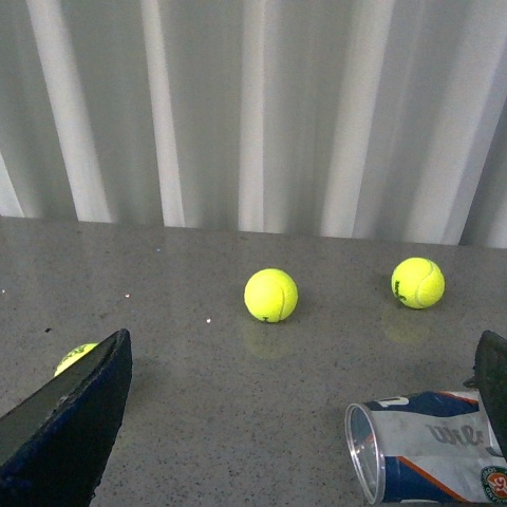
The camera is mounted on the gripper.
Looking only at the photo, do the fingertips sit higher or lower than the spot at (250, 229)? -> Lower.
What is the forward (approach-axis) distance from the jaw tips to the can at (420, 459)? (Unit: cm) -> 10.9 cm.
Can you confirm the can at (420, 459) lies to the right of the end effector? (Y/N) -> Y.
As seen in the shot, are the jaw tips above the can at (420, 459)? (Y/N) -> Y.
